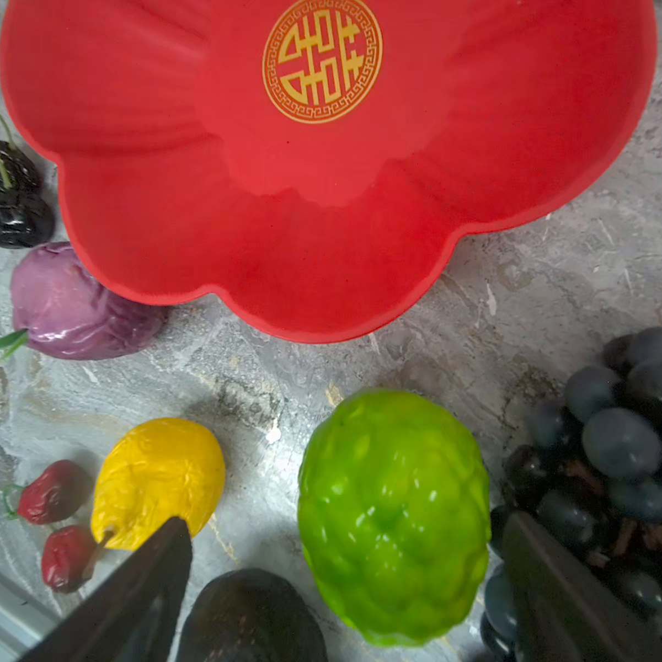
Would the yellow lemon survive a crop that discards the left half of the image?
No.
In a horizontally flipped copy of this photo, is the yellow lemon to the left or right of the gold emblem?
Right.
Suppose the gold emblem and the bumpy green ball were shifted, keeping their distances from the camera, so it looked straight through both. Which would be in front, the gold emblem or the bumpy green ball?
The bumpy green ball.
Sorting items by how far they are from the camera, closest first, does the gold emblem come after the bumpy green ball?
Yes.
